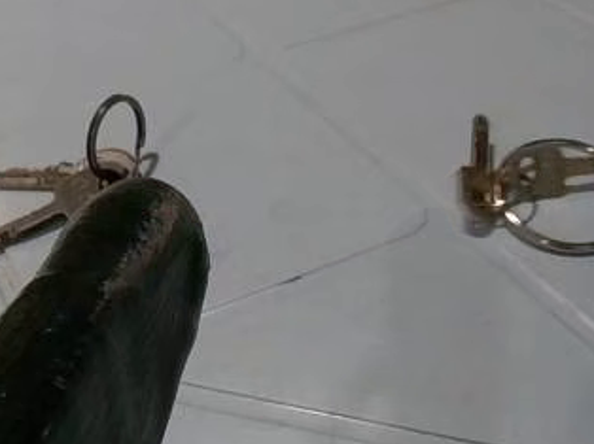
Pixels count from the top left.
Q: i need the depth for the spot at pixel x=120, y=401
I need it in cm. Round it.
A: About 8 cm from the camera.
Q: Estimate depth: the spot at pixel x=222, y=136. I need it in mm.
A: Estimated at 253 mm.
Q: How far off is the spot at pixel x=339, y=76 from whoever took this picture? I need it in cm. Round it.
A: Its depth is about 27 cm.
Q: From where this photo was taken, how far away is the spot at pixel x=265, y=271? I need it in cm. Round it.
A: Looks like 21 cm.
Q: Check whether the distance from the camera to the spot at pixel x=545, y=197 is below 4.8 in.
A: No
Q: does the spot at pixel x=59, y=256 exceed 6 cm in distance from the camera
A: Yes
